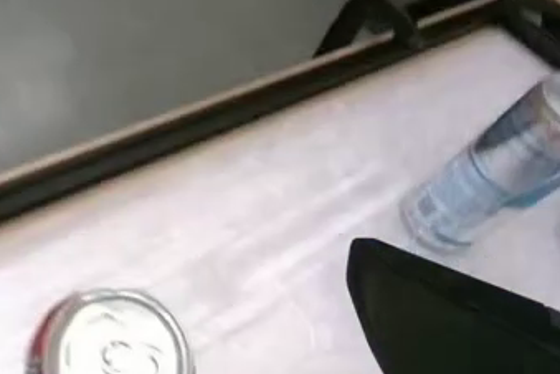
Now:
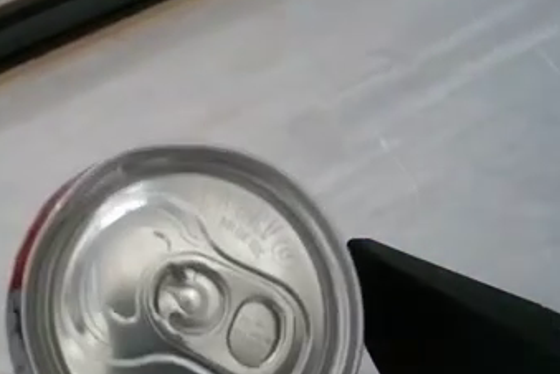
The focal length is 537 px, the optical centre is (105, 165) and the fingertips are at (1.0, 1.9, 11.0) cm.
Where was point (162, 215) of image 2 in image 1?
[107, 319]
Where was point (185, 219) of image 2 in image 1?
[117, 322]
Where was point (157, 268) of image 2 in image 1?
[105, 343]
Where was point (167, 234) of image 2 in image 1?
[109, 328]
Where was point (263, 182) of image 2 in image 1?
[154, 307]
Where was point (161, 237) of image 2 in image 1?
[106, 329]
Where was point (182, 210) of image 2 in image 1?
[116, 318]
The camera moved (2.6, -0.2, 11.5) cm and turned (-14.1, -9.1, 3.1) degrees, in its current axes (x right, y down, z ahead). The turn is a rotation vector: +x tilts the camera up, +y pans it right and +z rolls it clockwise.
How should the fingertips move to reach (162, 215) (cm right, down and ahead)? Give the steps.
In image 1: (107, 319)
Lens distortion: small, but the point shifts too little to triangulate reliably
Depth ≈ 9.2 cm
Right of the camera = (x - centre x) * depth / focal length = (162 - 105) * 9.2 / 537 = 1.0 cm
Down from the camera = (y - centre y) * depth / focal length = (215 - 165) * 9.2 / 537 = 0.9 cm
Offset = (right, down, depth) - fingertips = (1.0, 0.9, 9.2) - (1.0, 1.9, 11.0) = (0.0, -1.0, -1.8) cm
Would closing now pinch that exact spot? maybe
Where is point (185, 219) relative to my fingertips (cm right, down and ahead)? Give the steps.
In image 1: (117, 322)
Lens distortion: small
Without the rotation = (117, 322) rotated by (14.1, 9.1, -3.1) degrees = (206, 184)
Parallax in y = 184 - 219 = -35 px
Pixels from centre = 184 - 165 = 19 px
Depth = (focal length * move down - pixels from centre * move ahead) / parallax = (537 * (-0.2) - 19 * 11.5) / (-35) = (-107.4 - 218.5) / (-35) = -325.9 / (-35) = 9.3 cm
Right of the camera = (x - centre x) * depth / focal length = (185 - 105) * 9.3 / 537 = 1.4 cm
Down from the camera = (y - centre y) * depth / focal length = (219 - 165) * 9.3 / 537 = 0.9 cm
Offset = (right, down, depth) - fingertips = (1.4, 0.9, 9.3) - (1.0, 1.9, 11.0) = (0.4, -1.0, -1.7) cm
Would closing now pinch that exact spot? maybe
